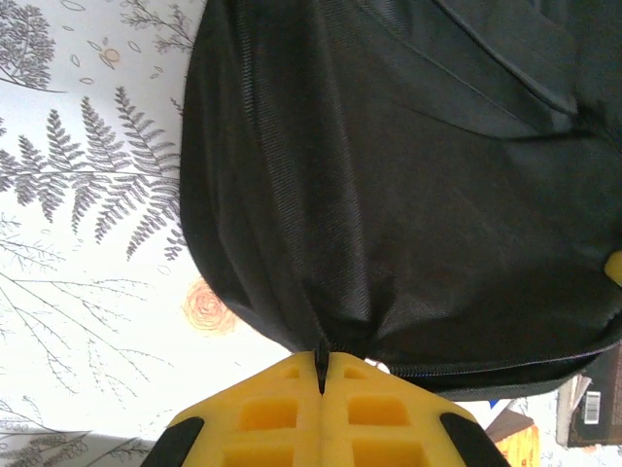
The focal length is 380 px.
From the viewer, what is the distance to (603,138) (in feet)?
0.88

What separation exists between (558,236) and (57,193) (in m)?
0.31

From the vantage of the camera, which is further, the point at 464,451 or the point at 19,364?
the point at 19,364

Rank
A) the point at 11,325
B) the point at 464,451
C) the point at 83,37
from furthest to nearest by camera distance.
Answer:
the point at 83,37 → the point at 11,325 → the point at 464,451

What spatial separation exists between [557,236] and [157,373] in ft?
0.89

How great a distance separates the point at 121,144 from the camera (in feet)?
0.72

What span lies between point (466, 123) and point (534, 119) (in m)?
0.06

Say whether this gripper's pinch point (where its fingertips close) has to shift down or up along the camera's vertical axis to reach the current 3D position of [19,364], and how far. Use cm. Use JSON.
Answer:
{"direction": "down", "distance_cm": 3.2}

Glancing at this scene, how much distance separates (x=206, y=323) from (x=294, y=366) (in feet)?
0.53

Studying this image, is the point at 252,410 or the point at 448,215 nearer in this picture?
the point at 252,410

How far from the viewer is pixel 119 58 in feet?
0.73

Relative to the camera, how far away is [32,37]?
0.20 metres

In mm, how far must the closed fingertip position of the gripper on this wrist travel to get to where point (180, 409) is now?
165

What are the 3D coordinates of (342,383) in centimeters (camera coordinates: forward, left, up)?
(7.5, -0.6, -3.0)

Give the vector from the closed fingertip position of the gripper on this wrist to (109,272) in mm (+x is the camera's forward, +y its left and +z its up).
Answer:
(117, 117, 13)

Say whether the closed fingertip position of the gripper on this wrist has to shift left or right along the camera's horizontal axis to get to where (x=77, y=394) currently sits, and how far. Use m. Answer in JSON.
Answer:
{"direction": "left", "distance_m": 0.128}

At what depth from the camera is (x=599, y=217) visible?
0.837 feet

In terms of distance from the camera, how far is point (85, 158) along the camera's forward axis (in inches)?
8.28

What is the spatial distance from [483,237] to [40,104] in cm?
27.2

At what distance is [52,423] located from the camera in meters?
0.19

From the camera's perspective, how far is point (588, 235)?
9.99 inches

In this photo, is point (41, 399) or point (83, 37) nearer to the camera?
point (41, 399)

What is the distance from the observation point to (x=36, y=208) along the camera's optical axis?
199mm

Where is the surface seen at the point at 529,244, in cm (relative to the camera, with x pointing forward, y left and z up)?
(25.3, -14.5, -0.7)

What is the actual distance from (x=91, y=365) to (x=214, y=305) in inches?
2.82

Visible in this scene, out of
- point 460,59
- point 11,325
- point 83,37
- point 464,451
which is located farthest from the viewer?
point 460,59

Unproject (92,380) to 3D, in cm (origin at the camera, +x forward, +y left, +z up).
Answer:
(20.3, 12.0, -7.9)
